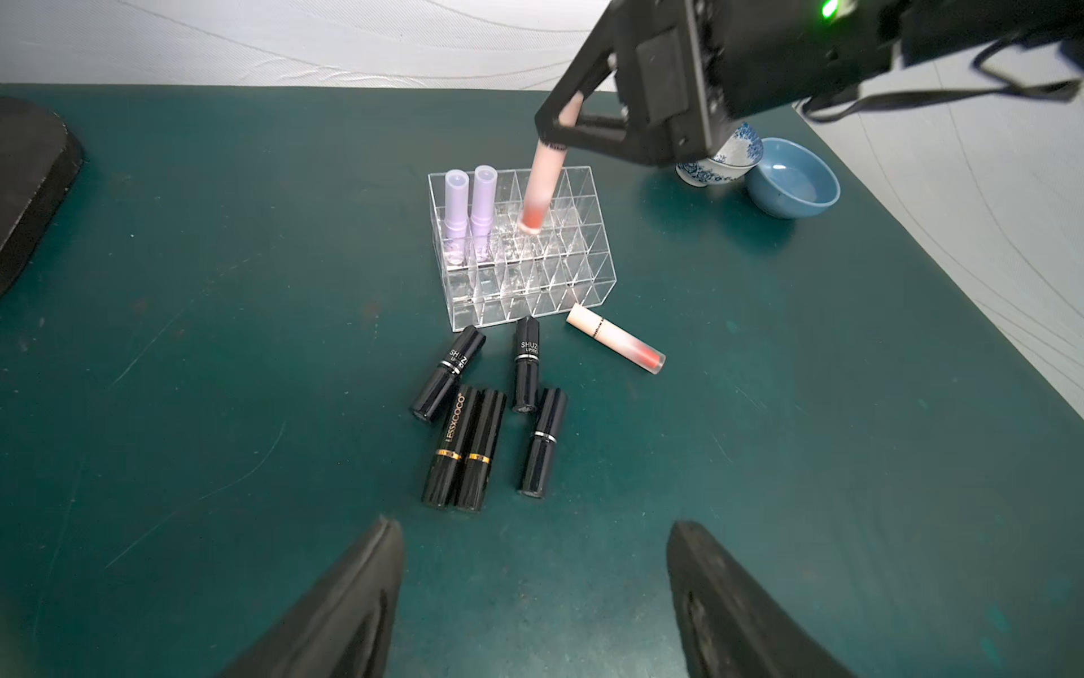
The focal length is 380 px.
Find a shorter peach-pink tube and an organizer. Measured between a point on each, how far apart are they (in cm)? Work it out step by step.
Shorter peach-pink tube: at (585, 318), depth ≈ 33.5 cm
Organizer: at (521, 290), depth ≈ 33.6 cm
Gap across the image ≈ 6.1 cm
Depth gap = 33.6 - 33.5 = 0.1 cm
Distance = √(gap across the image² + depth gap²) = √(6.1² + 0.1²) = 6.1 cm
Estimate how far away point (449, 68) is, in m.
0.473
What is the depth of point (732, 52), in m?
0.137
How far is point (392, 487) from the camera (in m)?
0.254
